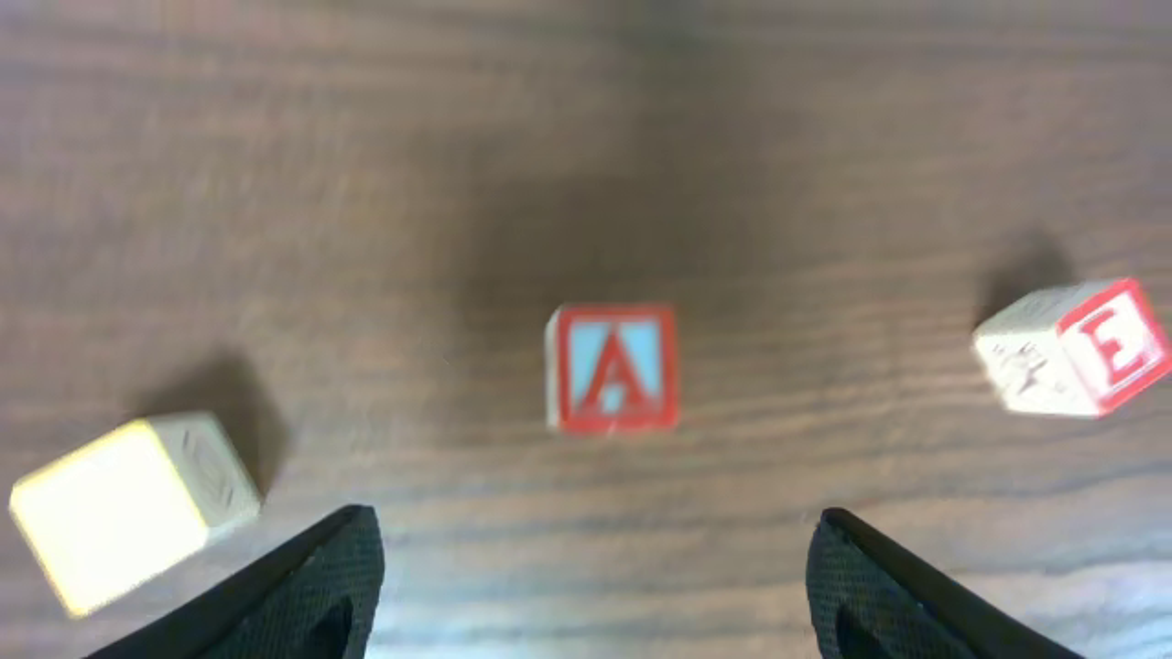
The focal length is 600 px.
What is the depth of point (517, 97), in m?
0.18
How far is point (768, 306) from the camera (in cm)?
18.5
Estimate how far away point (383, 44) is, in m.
0.17
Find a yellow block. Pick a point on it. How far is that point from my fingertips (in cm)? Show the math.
Where the fingertips would meet: pixel (584, 540), depth ≈ 9.5 cm
Yellow block: pixel (127, 504), depth ≈ 12.8 cm
Ahead = object depth - fingertip depth = 12.8 - 9.5 = 3.3 cm
Right of the fingertips ≈ -10.0 cm
Down from the fingertips ≈ 0.4 cm
Distance = sqrt(ahead^2 + right^2 + down^2) = sqrt(3.3^2 + (-10.0)^2 + 0.4^2) = 10.5 cm
